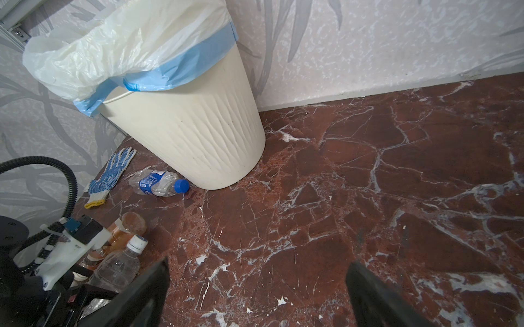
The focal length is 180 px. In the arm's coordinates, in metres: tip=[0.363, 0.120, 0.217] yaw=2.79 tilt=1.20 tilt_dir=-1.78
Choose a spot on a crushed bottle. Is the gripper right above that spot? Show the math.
Crushed bottle: pixel (157, 182)
Going straight down, the gripper lands at: (309, 306)
Gap right in the image ≈ -0.307 m
Gap up in the image ≈ 0.236 m
Image right, in the arm's axes = (cos(yaw), sin(yaw)) = (cos(2.79), sin(2.79)) = (-0.939, 0.344)
Image up, in the arm's axes = (-sin(yaw), cos(yaw)) = (-0.344, -0.939)
Move = gap right × image right + gap up × image up = -0.307 × (-0.939, 0.344) + 0.236 × (-0.344, -0.939) = (0.207, -0.327) m
Target = tip + move = (0.363, 0.120) + (0.207, -0.327) = (0.570, -0.207) m
Length of the move = √(0.207² + (-0.327)²) = 0.387 m
Lined up (within 0.02 m)? 0.387 ≥ 0.02, so no
